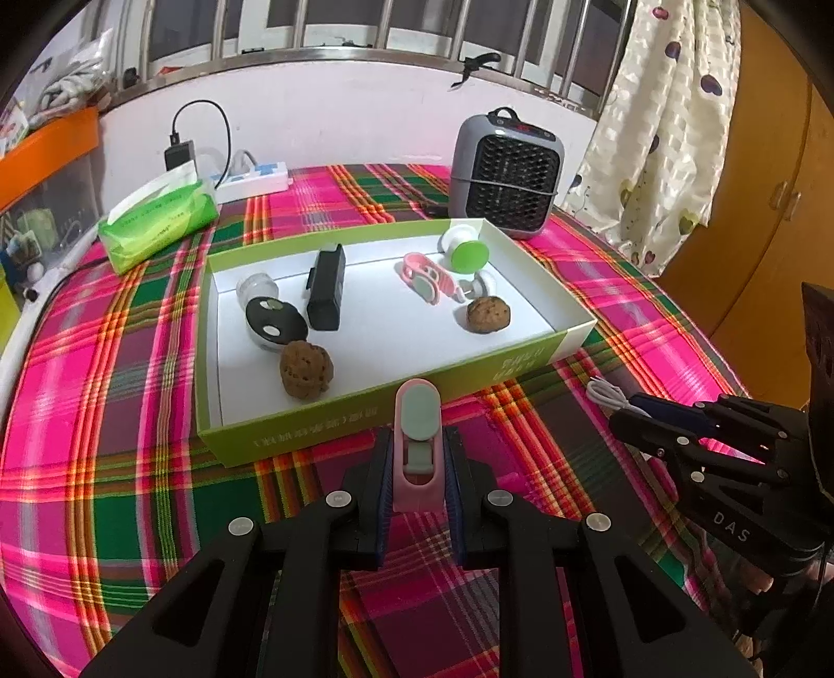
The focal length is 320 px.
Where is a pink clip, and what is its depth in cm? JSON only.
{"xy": [421, 476], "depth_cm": 10.5}
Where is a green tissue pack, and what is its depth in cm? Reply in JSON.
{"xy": [166, 210], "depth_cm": 23.7}
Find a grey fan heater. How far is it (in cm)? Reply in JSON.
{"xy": [508, 163], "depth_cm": 26.8}
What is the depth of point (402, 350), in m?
0.199
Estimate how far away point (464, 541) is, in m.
0.067
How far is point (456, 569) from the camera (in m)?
0.119
